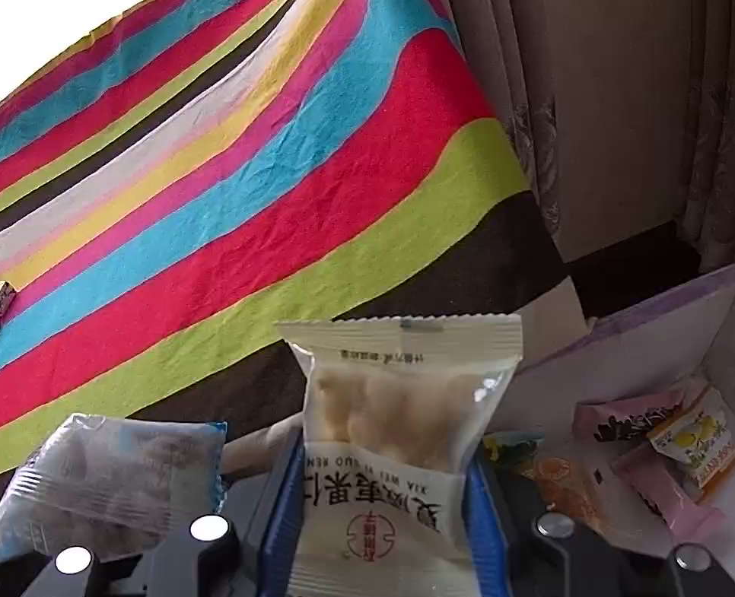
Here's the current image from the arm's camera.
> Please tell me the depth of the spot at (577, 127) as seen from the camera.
Roughly 62.7 centimetres
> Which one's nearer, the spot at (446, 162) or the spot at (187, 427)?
The spot at (187, 427)
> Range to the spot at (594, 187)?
Roughly 72.7 centimetres
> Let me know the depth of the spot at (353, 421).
Roughly 11.0 centimetres
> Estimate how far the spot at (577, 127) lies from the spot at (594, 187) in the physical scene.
Roughly 14.1 centimetres
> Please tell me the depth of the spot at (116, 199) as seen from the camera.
Roughly 40.6 centimetres
